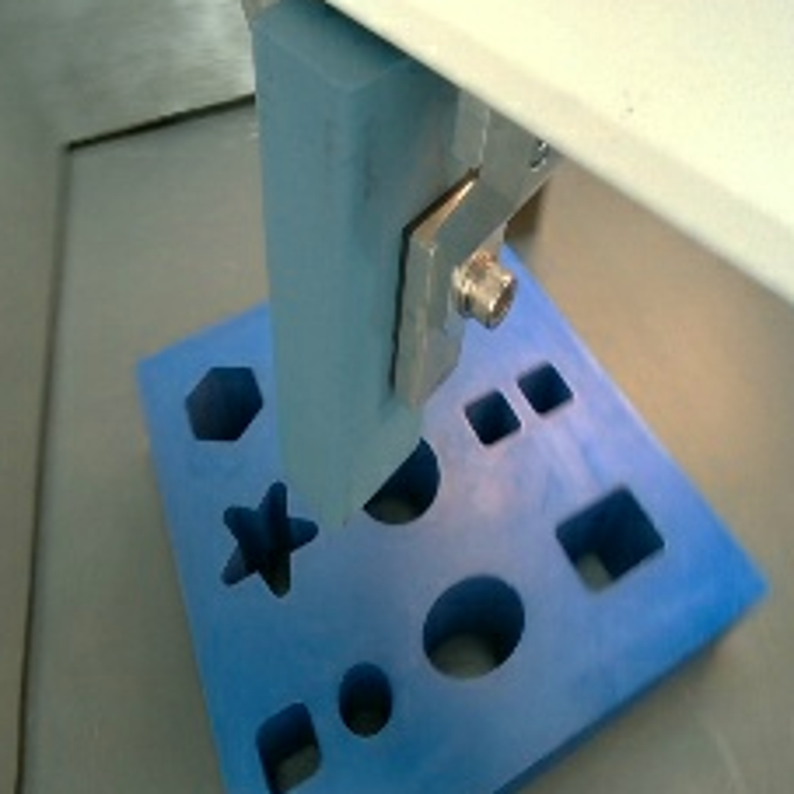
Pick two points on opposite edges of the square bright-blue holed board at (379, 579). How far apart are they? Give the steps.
Real size ≈ 23.6 cm
Endpoints: (191, 622), (706, 507)
Size in pixels = √((706 − 191)² + (622 − 507)²) = 528 px
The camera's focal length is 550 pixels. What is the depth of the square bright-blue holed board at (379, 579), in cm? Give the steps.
Depth = focal length × real size / size in pixels = 550 × 23.6 / 528 = 24.6 cm
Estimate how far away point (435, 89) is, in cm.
10.0
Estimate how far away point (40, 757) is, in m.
0.27
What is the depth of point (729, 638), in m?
0.27
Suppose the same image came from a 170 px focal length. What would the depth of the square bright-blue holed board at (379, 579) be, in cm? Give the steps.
Depth = focal length × real size / size in pixels = 170 × 23.6 / 528 = 7.6 cm
